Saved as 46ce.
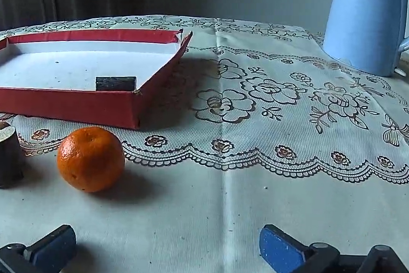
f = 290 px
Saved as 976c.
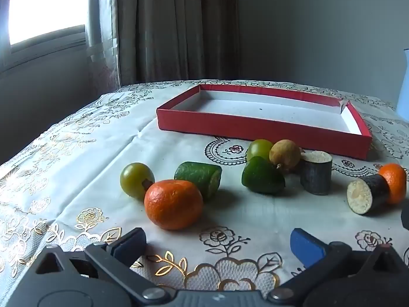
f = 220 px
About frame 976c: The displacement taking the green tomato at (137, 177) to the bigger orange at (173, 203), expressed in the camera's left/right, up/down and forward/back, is 41 mm to the right, 17 mm down and 38 mm back.
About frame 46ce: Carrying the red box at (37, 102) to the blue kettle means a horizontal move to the right in the frame.
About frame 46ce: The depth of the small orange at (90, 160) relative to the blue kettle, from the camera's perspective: closer.
